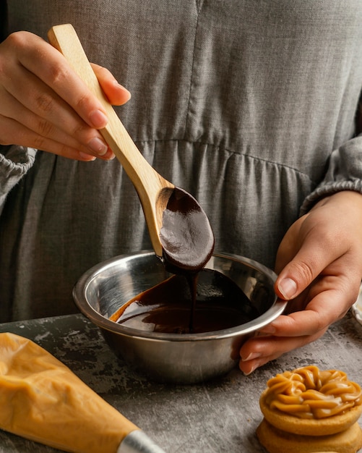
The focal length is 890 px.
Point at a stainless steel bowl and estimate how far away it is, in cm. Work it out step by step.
Location: (173, 346)
Edges: (77, 306), (278, 315)
Size in the image = sqrt((278 - 77)**2 + (315 - 306)**2) = 201 px
Physical size ~ 15.7 cm
Depth = focal length * physical size / size in the image = 890 * 15.7 / 201 = 69.5 cm
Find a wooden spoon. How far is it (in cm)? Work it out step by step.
Location: (152, 189)
Edges: (56, 26), (199, 269)
Size in the image = sqrt((199 - 56)**2 + (269 - 26)**2) = 282 px
Physical size ~ 22.9 cm
Depth = focal length * physical size / size in the image = 890 * 22.9 / 282 = 72.3 cm
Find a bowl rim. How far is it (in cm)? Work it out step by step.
Location: (171, 336)
Edges: (73, 297), (282, 310)
Size in the image = sqrt((282 - 73)**2 + (310 - 297)**2) = 209 px
Physical size ~ 16.2 cm
Depth = focal length * physical size / size in the image = 890 * 16.2 / 209 = 69.0 cm
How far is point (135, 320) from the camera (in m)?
0.749
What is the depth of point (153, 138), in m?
0.817
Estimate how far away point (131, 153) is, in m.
0.718
